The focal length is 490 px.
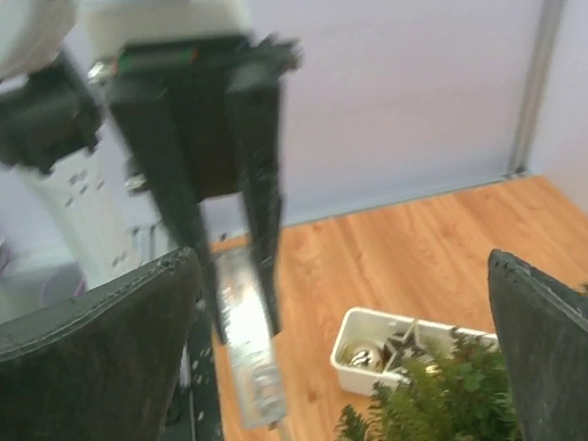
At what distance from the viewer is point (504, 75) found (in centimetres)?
89.8

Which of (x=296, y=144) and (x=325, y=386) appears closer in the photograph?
(x=325, y=386)

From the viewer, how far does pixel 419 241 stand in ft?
2.81

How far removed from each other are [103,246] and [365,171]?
21.90 inches

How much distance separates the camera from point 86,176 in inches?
20.39

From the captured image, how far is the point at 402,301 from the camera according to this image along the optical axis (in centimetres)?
75.3

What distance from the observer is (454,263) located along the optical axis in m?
0.81

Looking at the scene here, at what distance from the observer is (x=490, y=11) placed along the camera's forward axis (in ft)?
2.67

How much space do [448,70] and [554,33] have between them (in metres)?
0.21

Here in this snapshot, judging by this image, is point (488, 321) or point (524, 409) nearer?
point (524, 409)

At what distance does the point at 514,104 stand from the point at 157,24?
926mm

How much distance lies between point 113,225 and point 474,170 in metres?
0.76

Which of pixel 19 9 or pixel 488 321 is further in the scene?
pixel 488 321

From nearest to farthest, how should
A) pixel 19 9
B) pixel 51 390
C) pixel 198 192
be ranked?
pixel 51 390
pixel 198 192
pixel 19 9

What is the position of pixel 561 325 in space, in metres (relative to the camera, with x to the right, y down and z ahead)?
(0.051, 0.020, 0.088)

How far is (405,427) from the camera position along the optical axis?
264mm

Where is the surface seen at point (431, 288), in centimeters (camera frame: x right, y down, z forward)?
(22.1, 11.0, 76.5)

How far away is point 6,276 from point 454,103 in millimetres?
849

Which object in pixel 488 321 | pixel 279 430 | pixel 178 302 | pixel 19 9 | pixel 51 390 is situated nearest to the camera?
pixel 51 390

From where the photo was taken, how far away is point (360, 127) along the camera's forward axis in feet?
2.98

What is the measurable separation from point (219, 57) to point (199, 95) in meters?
0.02

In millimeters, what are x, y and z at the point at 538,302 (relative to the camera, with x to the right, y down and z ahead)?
(53, 18, 100)

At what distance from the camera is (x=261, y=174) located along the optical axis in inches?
8.40
